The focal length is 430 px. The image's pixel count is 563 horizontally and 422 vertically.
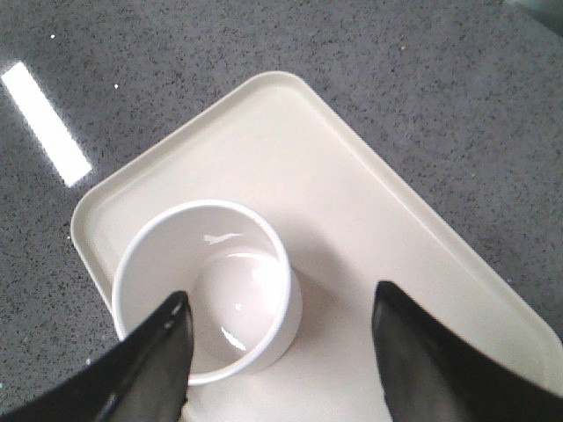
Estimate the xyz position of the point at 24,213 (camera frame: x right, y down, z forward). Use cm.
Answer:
(-21.4, 1.0, 36.7)

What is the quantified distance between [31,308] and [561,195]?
1.294ft

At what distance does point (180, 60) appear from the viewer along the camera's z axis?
1.313 feet

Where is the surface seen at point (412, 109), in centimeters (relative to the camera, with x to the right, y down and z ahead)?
(10.5, -7.2, 34.2)

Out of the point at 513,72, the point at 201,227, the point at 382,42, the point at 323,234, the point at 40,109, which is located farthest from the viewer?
the point at 40,109

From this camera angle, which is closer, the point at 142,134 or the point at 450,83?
the point at 450,83

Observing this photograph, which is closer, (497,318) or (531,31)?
(497,318)

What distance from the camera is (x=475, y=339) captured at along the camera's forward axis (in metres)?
0.27

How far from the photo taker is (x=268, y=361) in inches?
11.03

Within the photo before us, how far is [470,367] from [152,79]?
0.38 meters

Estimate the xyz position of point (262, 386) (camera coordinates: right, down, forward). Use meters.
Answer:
(-0.011, 0.121, 0.284)

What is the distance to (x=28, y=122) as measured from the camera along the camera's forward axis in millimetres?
402

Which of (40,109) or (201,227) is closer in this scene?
(201,227)

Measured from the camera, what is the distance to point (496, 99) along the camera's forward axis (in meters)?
0.33

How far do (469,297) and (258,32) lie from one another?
11.13 inches

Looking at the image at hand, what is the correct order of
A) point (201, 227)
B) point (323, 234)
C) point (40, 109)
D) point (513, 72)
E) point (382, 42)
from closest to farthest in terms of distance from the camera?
1. point (201, 227)
2. point (323, 234)
3. point (513, 72)
4. point (382, 42)
5. point (40, 109)

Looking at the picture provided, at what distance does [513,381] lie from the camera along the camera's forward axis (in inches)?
2.72

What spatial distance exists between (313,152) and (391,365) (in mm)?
251

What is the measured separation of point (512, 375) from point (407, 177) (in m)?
0.26

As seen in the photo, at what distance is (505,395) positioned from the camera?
0.07 meters

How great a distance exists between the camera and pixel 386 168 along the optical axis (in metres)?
0.31

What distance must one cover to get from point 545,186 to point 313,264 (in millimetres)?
170

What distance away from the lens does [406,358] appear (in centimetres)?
9.0
